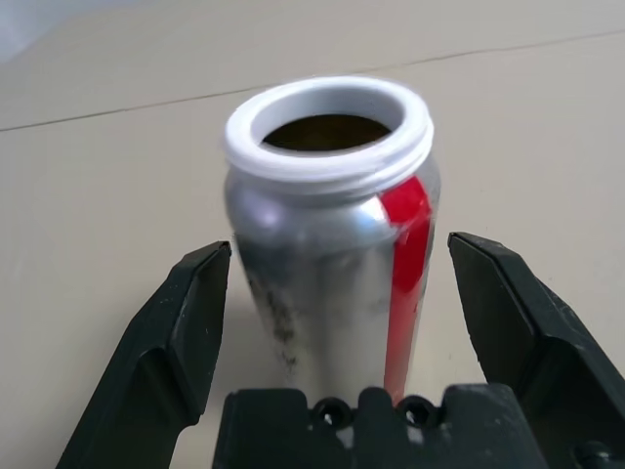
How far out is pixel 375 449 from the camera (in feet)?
0.179

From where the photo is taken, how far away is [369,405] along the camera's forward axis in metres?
0.061

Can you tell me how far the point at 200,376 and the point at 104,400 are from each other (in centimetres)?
2.5

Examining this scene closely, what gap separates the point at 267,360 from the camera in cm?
19.0

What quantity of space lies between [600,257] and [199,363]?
0.201 meters

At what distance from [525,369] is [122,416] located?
3.08 inches

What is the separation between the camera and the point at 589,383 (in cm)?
6.8

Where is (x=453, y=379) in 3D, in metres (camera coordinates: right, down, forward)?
(0.062, 0.063, 0.169)

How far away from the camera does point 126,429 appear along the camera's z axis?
0.068 metres

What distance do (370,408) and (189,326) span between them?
0.150ft

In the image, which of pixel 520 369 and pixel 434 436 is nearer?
pixel 434 436

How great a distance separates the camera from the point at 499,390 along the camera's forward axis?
62 millimetres

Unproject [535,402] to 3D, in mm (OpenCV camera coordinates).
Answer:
(46, 34, 79)

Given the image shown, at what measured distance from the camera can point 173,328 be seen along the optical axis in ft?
0.265

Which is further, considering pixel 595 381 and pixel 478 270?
pixel 478 270

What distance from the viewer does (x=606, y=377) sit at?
6.6 cm

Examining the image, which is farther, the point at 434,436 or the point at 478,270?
the point at 478,270

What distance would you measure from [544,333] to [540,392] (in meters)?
0.014

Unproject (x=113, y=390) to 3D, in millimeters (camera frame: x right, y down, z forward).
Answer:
(-36, 28, 69)

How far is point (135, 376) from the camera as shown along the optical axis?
7.2cm
